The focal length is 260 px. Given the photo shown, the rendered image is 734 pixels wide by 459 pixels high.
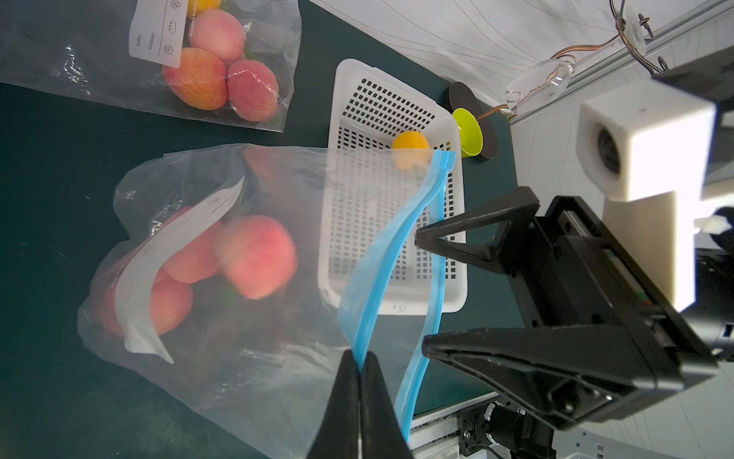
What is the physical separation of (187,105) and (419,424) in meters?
0.60

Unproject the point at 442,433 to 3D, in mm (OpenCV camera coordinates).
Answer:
(147, 368, 476)

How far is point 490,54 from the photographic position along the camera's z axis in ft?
2.14

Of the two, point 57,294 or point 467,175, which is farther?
point 467,175

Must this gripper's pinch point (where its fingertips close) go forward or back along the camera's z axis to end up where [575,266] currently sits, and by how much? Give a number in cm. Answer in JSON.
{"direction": "forward", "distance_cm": 3.7}

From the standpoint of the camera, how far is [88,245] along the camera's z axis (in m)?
0.28

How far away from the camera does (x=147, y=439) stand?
0.910 ft

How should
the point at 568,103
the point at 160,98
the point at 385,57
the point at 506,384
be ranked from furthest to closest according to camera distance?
the point at 568,103 → the point at 385,57 → the point at 160,98 → the point at 506,384

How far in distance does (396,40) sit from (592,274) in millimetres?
646

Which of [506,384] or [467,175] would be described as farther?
[467,175]

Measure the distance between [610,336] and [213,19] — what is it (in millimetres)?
462

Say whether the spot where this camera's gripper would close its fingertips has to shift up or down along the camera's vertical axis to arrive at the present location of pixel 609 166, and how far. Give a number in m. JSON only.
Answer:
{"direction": "up", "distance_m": 0.070}

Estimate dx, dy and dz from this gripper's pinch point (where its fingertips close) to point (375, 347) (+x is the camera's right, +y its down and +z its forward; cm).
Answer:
(1.8, 11.5, 26.5)

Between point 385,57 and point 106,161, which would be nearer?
point 106,161

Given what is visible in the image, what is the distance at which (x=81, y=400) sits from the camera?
257mm

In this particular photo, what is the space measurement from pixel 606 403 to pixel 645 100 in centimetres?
11.7

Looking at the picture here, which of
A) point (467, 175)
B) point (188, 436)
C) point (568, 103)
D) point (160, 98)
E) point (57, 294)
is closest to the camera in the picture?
point (57, 294)

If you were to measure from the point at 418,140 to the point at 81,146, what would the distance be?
0.47 meters

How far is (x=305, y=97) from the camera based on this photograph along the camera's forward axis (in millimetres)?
460

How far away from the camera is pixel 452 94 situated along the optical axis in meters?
0.67

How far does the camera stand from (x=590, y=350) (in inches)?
4.14

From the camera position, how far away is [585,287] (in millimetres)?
127

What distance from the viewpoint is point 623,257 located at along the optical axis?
0.12 meters

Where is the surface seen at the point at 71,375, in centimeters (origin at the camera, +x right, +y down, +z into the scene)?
(-29.2, 14.4, 25.6)

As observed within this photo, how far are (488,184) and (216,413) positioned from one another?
719 millimetres

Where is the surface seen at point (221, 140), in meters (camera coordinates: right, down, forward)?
(-0.203, -0.109, 0.369)

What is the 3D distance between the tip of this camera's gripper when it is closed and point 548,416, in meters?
0.11
